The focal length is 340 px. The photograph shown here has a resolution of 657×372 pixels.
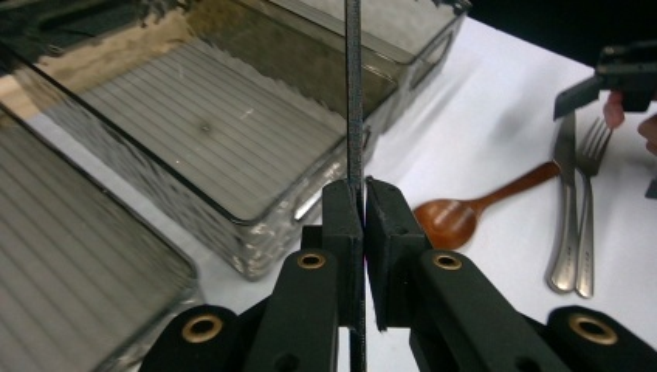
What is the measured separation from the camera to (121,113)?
28.8 cm

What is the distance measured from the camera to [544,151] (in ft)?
1.068

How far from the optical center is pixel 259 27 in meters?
0.287

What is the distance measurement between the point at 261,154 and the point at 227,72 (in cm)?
11.4

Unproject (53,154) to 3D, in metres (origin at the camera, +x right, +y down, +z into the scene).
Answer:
(-0.206, -0.024, 0.249)

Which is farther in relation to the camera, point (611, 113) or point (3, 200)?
point (611, 113)

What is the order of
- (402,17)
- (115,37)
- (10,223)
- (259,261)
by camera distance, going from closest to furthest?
(259,261), (10,223), (115,37), (402,17)

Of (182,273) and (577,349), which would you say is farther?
(182,273)

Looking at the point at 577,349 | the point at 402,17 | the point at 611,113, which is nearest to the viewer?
the point at 577,349

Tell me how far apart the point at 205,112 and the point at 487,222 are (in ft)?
0.845

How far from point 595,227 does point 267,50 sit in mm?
320

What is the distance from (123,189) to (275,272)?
128 mm

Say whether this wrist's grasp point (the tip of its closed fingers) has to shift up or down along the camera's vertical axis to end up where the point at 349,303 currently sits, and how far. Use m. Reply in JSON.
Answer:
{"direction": "down", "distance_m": 0.020}

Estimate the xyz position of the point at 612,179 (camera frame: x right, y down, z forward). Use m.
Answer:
(0.267, -0.007, 0.314)

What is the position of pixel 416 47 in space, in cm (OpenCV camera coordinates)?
(10.0, -16.0, 38.5)

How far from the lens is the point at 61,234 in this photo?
0.716ft

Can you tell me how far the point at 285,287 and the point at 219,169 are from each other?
8.70 inches

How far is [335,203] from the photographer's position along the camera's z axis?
90mm

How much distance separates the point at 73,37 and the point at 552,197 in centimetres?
43.3

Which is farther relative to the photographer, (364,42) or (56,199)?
(364,42)

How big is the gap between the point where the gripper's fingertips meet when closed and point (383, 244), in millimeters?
37

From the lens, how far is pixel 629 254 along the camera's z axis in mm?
266

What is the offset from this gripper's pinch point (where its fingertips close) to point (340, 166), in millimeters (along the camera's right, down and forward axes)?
(-2, -21, 117)

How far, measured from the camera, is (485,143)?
32.1cm

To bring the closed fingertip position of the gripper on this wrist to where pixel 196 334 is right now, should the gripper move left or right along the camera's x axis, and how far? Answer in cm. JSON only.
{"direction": "left", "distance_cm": 3.1}

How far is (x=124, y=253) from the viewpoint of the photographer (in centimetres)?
21.6

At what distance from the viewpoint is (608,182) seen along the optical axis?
0.310 metres
